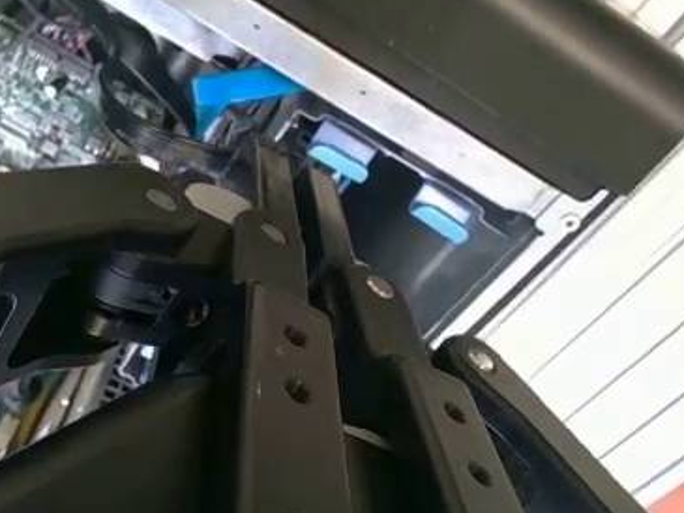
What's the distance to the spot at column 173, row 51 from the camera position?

Approximately 31.6 cm.

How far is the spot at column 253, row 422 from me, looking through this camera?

Approximately 7.7 cm.

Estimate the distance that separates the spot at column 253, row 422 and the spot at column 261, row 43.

Approximately 10.8 cm.

